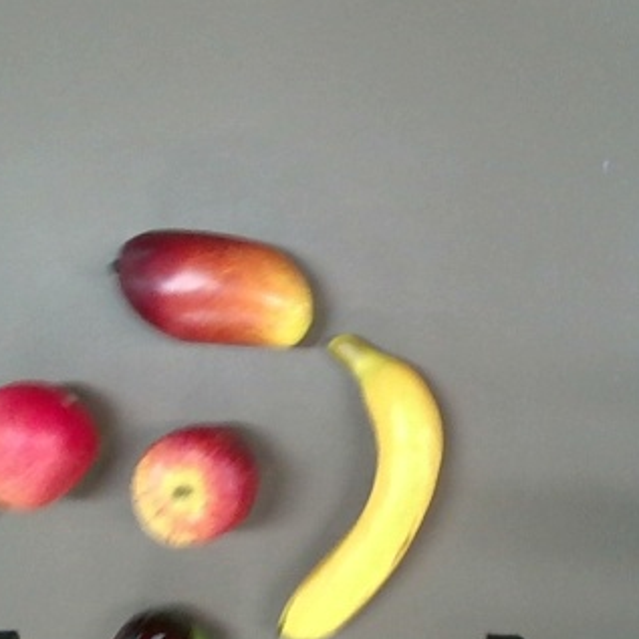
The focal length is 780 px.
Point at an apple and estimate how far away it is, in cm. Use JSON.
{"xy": [198, 472], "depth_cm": 44.3}
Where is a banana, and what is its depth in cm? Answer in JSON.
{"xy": [404, 412], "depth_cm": 45.0}
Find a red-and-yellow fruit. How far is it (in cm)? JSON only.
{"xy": [27, 442], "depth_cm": 45.8}
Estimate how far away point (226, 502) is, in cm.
44.4
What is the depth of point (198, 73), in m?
0.488
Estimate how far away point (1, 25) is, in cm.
50.9
